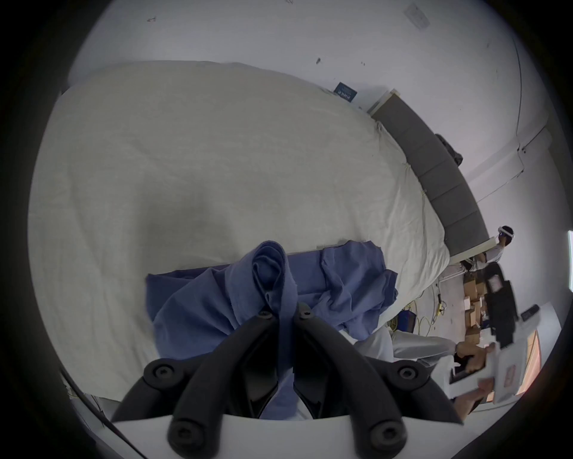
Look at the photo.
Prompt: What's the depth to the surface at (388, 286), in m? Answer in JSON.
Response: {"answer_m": 0.291}

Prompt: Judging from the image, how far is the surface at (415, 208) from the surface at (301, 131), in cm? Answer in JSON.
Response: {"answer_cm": 61.0}

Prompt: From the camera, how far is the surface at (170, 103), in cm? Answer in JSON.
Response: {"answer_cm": 28.2}

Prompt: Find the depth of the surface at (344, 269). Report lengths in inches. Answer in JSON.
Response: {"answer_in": 11.3}

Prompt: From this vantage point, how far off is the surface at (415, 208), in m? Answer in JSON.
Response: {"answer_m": 0.630}

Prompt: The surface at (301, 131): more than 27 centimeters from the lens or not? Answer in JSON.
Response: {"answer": true}

